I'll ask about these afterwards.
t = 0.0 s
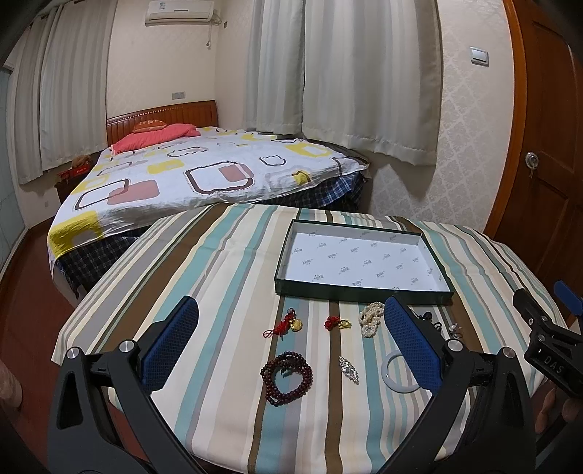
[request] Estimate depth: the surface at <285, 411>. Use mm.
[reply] 201
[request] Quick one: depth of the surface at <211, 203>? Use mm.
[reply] 717
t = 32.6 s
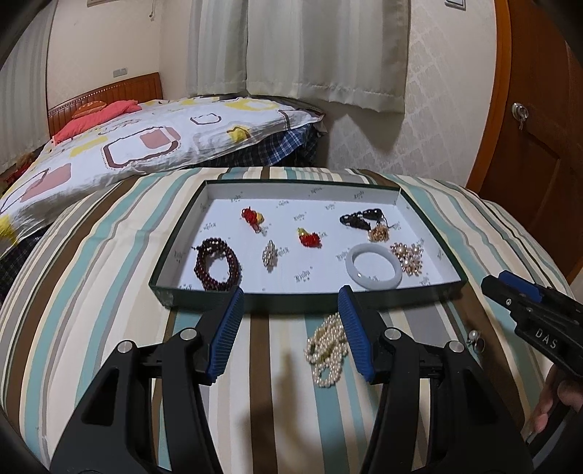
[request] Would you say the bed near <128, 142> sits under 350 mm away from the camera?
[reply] no
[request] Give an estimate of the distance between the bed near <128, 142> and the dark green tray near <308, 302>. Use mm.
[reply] 735
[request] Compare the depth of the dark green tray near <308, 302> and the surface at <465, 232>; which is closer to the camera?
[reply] dark green tray near <308, 302>
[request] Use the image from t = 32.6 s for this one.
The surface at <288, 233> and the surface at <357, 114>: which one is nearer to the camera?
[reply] surface at <288, 233>
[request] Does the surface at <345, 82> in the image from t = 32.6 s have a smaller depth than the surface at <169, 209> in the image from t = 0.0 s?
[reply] no
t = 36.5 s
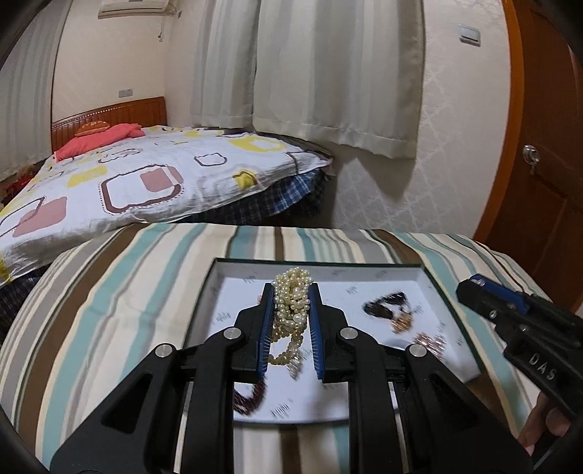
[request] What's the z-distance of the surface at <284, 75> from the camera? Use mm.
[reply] 856
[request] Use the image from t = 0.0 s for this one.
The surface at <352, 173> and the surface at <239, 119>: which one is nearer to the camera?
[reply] surface at <352, 173>
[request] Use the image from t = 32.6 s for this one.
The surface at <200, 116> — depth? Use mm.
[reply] 746
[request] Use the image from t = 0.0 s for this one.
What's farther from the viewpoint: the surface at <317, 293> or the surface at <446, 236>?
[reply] surface at <446, 236>
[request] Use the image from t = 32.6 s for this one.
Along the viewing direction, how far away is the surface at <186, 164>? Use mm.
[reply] 593
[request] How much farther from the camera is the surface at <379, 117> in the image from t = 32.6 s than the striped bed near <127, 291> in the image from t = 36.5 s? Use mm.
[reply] 544
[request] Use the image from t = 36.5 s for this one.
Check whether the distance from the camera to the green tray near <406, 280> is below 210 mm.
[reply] no
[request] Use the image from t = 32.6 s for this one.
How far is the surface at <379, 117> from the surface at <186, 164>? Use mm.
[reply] 772
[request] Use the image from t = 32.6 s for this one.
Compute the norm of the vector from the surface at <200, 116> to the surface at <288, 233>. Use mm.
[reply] 741
